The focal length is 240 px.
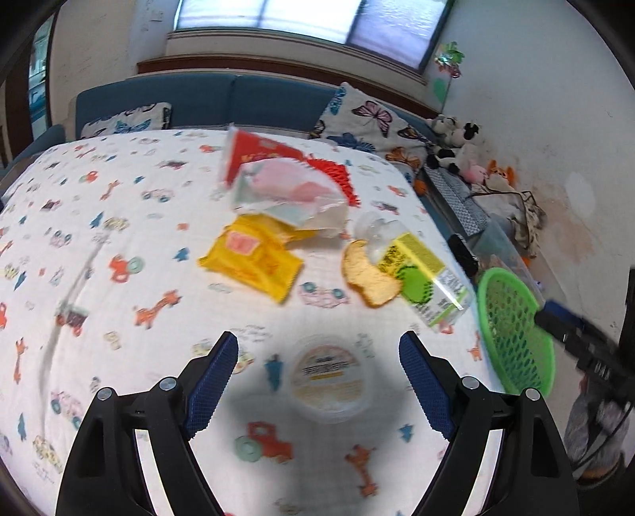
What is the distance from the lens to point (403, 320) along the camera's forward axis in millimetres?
257

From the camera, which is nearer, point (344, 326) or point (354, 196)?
point (344, 326)

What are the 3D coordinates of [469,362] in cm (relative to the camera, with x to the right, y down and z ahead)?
(18.6, 11.3, 24.1)

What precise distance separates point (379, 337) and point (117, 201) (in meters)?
0.387

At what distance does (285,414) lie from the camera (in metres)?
0.168

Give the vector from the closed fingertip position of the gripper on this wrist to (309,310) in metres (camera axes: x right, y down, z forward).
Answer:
(-0.007, 0.004, 0.105)

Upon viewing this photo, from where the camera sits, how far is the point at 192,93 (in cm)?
85.6

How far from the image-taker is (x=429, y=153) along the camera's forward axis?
1135 millimetres

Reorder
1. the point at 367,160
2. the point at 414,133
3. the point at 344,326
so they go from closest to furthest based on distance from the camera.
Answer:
the point at 344,326, the point at 367,160, the point at 414,133

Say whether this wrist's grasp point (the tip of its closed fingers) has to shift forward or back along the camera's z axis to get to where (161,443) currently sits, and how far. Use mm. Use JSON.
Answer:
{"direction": "back", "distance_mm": 88}

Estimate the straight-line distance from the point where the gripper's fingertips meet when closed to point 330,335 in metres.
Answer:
0.098

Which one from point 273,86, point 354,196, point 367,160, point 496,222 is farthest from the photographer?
point 273,86

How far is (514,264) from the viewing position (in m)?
0.631

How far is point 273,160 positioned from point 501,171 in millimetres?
1198

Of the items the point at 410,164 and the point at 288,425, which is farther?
the point at 410,164

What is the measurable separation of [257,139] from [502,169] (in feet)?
4.035

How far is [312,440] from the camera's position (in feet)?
0.521

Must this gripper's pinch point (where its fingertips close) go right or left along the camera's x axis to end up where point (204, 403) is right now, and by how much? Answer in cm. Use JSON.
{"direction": "left", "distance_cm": 4.0}

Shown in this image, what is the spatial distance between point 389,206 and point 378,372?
29.5 centimetres

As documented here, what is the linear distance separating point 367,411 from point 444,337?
0.137 meters

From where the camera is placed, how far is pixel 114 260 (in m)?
0.202

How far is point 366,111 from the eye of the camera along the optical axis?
96.6cm

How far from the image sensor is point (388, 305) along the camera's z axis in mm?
265

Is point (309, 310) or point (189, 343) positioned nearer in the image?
point (189, 343)

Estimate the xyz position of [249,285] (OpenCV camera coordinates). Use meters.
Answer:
(-0.066, 0.015, 0.233)

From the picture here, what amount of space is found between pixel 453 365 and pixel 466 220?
0.918 meters

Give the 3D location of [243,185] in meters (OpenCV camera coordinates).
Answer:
(-0.079, -0.091, 0.244)
